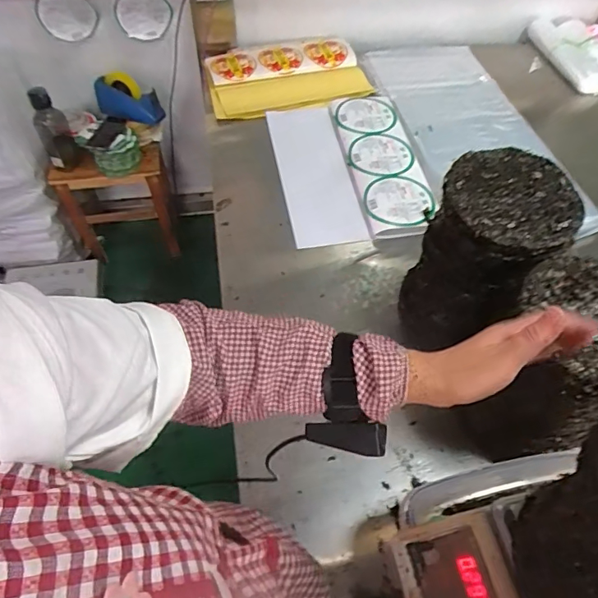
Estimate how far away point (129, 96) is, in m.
1.46
